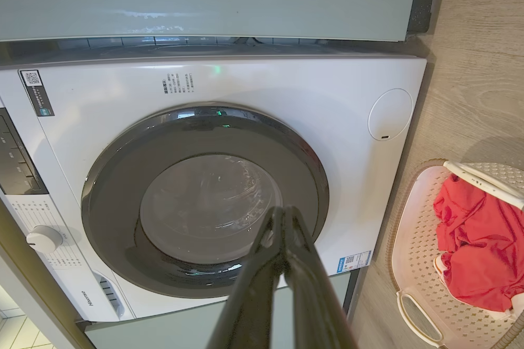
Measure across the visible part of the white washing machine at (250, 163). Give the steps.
True size ≈ 79.9 cm
Edge pixels: (3, 200), (404, 141)
Size in pixels = √((404 - 3)² + (200 - 141)²) = 405 px
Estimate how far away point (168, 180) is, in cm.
50.8
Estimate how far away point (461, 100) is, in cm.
48.4
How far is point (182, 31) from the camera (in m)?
0.399
